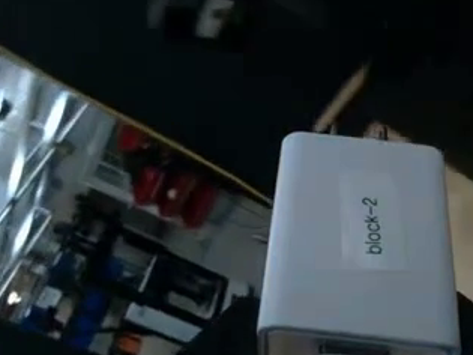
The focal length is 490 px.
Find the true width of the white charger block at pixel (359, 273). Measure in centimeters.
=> About 3.4 cm.
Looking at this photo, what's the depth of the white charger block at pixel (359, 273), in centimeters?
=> About 8.7 cm.
